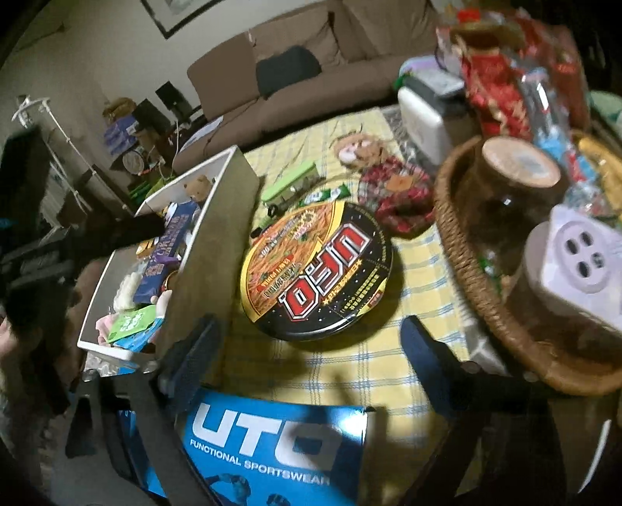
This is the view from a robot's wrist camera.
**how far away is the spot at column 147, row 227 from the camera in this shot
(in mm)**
122

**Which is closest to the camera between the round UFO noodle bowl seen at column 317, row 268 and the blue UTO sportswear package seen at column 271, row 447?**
blue UTO sportswear package

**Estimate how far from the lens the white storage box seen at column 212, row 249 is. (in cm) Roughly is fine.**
30

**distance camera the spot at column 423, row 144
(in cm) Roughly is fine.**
31

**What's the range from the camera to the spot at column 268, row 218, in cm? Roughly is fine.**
38

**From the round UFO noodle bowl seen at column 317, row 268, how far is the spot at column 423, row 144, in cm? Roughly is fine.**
25

